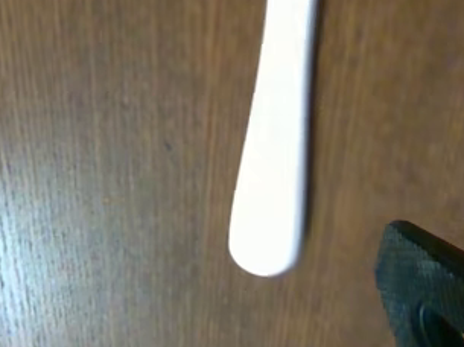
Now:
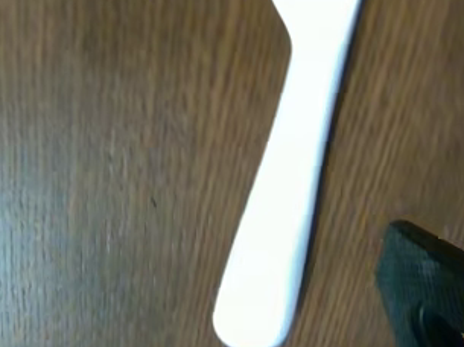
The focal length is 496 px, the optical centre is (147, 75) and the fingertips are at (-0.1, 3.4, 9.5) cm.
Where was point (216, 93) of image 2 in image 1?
[209, 40]
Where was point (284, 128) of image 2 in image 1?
[270, 63]
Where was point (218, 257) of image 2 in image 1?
[228, 190]
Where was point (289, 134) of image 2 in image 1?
[276, 68]
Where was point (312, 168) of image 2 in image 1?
[301, 96]
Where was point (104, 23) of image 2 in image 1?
out of view
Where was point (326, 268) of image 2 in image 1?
[327, 192]
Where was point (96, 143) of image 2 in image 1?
[112, 94]
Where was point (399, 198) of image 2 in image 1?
[385, 122]
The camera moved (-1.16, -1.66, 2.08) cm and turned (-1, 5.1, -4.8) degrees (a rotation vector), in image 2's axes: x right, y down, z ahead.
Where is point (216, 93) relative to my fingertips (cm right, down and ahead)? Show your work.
Same point in image 1: (209, 40)
Lens distortion: small
Without the rotation = (209, 40) rotated by (1, -5.1, 4.8) degrees = (168, 35)
Parallax in y = 35 - 93 = -58 px
Pixels from centre = 35 - 75 = -40 px
Depth = (focal length * move down - pixels from centre * move ahead) / parallax = (496 * (-1.66) - (-40) * 2.08) / (-58) = (-823.36 - (-83.2)) / (-58) = -740.16 / (-58) = 12.8 cm
Right of the camera = (x - centre x) * depth / focal length = (216 - 147) * 12.8 / 496 = 1.8 cm
Down from the camera = (y - centre y) * depth / focal length = (93 - 75) * 12.8 / 496 = 0.5 cm
Offset = (right, down, depth) - fingertips = (1.8, 0.5, 12.8) - (-0.1, 3.4, 9.5) = (1.9, -2.9, 3.3) cm
Is that point where the fingertips would close? no
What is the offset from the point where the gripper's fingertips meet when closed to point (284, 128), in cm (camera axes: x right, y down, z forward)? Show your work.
Same point in image 1: (270, 63)
Lens distortion: small
Without the rotation = (270, 63) rotated by (1, -5.1, 4.8) degrees = (225, 63)
Parallax in y = 63 - 128 = -65 px
Pixels from centre = 63 - 75 = -12 px
Depth = (focal length * move down - pixels from centre * move ahead) / parallax = (496 * (-1.66) - (-12) * 2.08) / (-65) = (-823.36 - (-24.96)) / (-65) = -798.4 / (-65) = 12.3 cm
Right of the camera = (x - centre x) * depth / focal length = (284 - 147) * 12.3 / 496 = 3.4 cm
Down from the camera = (y - centre y) * depth / focal length = (128 - 75) * 12.3 / 496 = 1.3 cm
Offset = (right, down, depth) - fingertips = (3.4, 1.3, 12.3) - (-0.1, 3.4, 9.5) = (3.5, -2.1, 2.8) cm
Is that point where the fingertips would close? no
